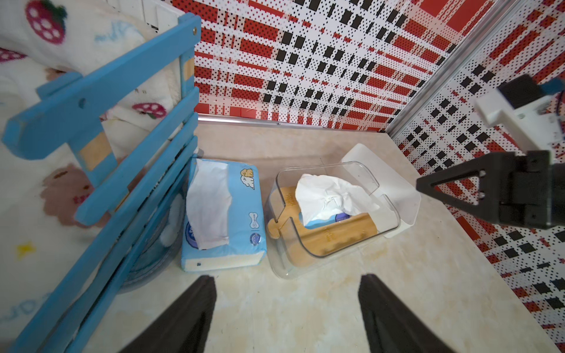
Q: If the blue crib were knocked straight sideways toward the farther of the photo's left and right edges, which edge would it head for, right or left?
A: right
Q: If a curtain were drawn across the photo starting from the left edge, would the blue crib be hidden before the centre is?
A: yes
